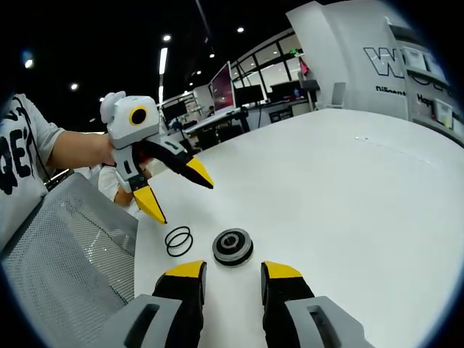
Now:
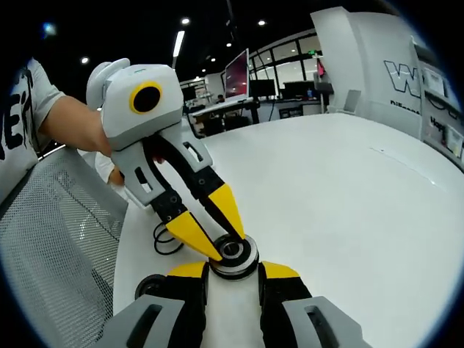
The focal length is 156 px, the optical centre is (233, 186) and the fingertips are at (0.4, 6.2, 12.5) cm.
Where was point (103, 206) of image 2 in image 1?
[115, 224]
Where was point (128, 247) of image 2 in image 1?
[143, 257]
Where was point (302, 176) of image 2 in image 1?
[291, 176]
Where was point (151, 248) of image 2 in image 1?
[164, 253]
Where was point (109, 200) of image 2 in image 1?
[119, 218]
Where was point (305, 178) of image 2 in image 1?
[293, 177]
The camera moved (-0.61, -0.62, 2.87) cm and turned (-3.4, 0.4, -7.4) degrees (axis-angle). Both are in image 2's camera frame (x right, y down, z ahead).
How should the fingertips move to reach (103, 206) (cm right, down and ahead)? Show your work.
In image 1: (115, 224)
Lens distortion: too large to triangulate
Estimated depth ≈ 21.1 cm
Right of the camera ≈ -23.8 cm
Down from the camera ≈ 3.8 cm
From the fingertips = (right, down, depth) - fingertips = (-23.8, 3.8, 21.1) - (0.4, 6.2, 12.5) = (-24.2, -2.4, 8.6) cm
Between the fingers? no
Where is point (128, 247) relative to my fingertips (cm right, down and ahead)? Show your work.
In image 1: (143, 257)
Lens distortion: too large to triangulate
Estimated depth ≈ 15.7 cm
Right of the camera ≈ -13.7 cm
Down from the camera ≈ 8.0 cm
From the fingertips = (right, down, depth) - fingertips = (-13.7, 8.0, 15.7) - (0.4, 6.2, 12.5) = (-14.1, 1.8, 3.2) cm
Between the fingers? no
